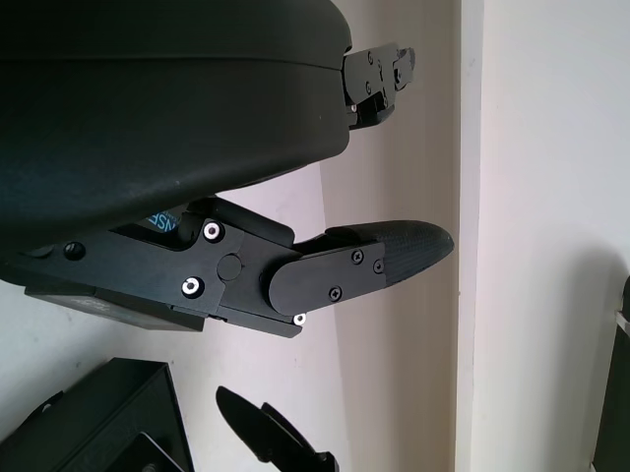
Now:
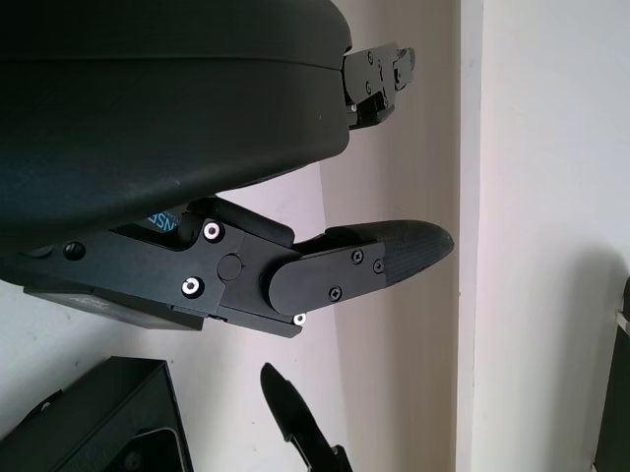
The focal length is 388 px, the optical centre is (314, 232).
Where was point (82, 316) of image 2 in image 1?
[83, 317]
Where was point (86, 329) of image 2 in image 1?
[87, 331]
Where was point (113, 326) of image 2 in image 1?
[114, 328]
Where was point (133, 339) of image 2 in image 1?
[134, 341]
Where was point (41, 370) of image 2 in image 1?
[43, 371]
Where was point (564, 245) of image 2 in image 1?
[564, 245]
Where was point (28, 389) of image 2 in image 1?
[29, 391]
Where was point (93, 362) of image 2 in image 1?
[94, 363]
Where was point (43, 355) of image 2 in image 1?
[45, 357]
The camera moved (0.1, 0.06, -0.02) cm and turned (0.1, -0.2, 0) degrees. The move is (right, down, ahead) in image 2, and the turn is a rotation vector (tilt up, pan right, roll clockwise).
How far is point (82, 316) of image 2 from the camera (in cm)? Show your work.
In image 1: (83, 317)
Lens distortion: small
Without the rotation = (83, 317) rotated by (-0.1, 0.2, 0) degrees = (85, 318)
Disparity in x = 85 - 82 = 3 px, too small to triangulate
Depth ~ 12.8 cm
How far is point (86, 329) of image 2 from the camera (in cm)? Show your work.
In image 1: (87, 331)
Lens distortion: small
Without the rotation = (87, 331) rotated by (-0.1, 0.2, 0) degrees = (89, 332)
Disparity in x = 89 - 86 = 3 px, too small to triangulate
Depth ~ 12.9 cm
